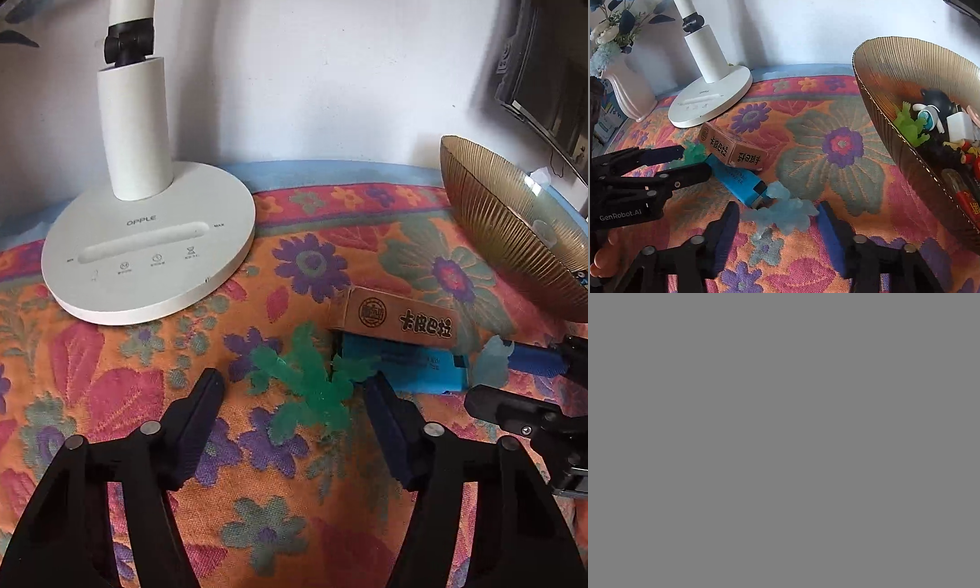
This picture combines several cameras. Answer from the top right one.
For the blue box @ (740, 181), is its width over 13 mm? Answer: yes
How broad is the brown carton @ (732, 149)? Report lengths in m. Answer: 0.019 m
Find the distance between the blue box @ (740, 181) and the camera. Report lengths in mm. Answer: 140 mm
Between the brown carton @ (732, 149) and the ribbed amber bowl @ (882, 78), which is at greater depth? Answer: the ribbed amber bowl
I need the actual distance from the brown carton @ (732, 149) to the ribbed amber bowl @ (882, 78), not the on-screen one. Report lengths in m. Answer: 0.170 m
